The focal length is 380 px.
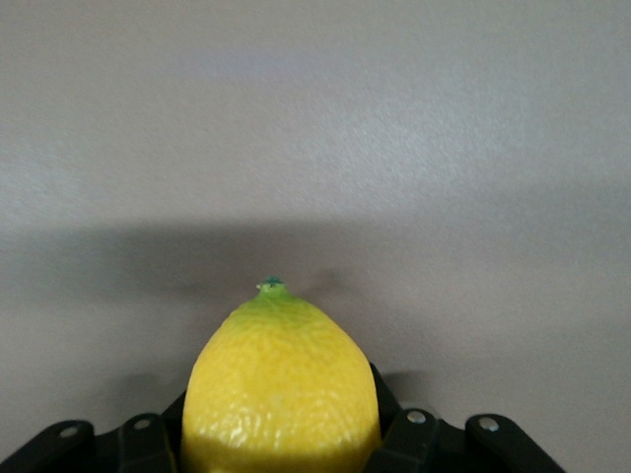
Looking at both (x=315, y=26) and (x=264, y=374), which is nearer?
(x=264, y=374)

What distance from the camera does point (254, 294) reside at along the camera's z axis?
0.151 meters

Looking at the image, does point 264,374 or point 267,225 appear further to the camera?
point 267,225

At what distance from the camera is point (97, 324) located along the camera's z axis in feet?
0.501

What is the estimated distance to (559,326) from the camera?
15.2cm

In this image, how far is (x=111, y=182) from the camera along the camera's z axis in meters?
0.147

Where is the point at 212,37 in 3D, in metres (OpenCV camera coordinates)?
(-0.040, -0.075, 0.142)

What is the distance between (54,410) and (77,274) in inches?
2.31

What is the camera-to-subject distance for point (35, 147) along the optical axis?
0.146 meters

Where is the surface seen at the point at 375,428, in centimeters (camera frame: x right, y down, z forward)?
(1.6, 5.3, 10.5)

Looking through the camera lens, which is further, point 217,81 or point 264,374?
point 217,81

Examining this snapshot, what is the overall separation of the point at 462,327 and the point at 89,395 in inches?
6.10

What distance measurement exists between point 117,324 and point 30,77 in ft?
0.331

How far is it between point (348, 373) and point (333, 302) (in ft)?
0.152

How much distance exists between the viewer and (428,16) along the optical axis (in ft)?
0.463

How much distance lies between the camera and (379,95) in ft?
0.472

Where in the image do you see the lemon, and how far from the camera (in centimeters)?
(281,380), 9.8 centimeters

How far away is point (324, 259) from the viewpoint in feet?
0.491
